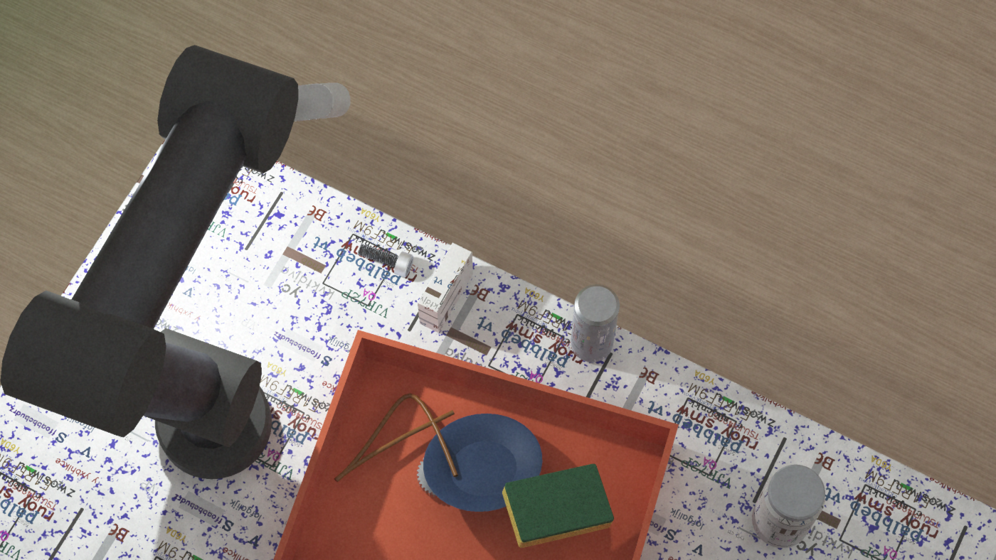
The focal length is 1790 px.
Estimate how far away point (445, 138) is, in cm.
318.9
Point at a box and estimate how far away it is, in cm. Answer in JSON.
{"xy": [445, 288], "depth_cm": 217.3}
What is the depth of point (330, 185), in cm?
315.4
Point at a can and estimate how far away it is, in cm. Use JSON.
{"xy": [594, 322], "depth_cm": 209.2}
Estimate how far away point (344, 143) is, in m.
3.18
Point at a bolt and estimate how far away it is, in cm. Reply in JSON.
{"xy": [390, 259], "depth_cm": 224.4}
